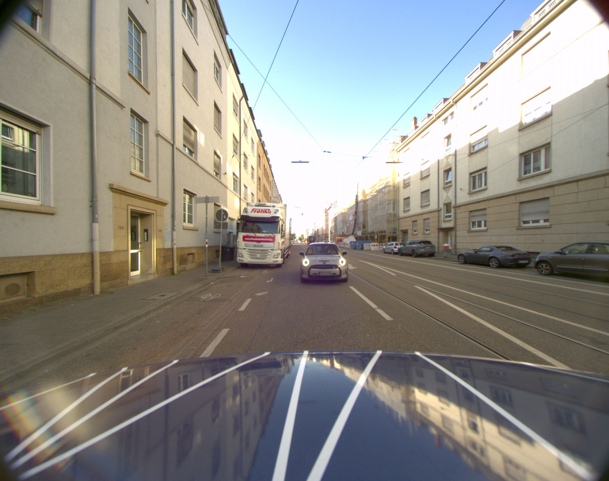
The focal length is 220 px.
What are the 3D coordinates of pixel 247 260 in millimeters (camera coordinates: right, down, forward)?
(-3009, 1069, 11467)

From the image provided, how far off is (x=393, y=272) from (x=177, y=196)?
10658 mm

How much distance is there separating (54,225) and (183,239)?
17.5 ft

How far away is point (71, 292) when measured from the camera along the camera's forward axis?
16.6 ft

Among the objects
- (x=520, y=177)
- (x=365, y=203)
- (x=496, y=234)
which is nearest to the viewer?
(x=520, y=177)

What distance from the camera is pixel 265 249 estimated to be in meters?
11.4

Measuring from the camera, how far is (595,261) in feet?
25.9

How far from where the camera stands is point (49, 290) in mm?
4623

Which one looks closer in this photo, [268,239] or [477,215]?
[268,239]

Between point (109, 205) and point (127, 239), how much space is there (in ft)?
3.66

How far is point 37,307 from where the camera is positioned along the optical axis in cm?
442

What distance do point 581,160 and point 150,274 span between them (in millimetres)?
20892

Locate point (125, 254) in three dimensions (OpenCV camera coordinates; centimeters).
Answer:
(-549, 44, 671)

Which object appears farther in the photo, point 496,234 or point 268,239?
point 496,234

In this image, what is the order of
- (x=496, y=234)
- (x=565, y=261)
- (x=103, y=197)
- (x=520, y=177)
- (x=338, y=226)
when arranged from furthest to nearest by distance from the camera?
(x=338, y=226) → (x=496, y=234) → (x=520, y=177) → (x=565, y=261) → (x=103, y=197)

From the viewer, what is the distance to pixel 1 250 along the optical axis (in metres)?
3.92

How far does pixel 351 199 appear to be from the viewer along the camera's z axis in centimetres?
5078

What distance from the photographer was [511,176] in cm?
1479

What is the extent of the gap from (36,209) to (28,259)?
3.47 ft

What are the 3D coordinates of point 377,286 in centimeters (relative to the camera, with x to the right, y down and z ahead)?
(256, 161, 749)

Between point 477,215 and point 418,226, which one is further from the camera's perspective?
point 418,226

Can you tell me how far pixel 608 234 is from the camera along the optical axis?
1011 cm

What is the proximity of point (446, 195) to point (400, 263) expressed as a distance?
36.8 feet
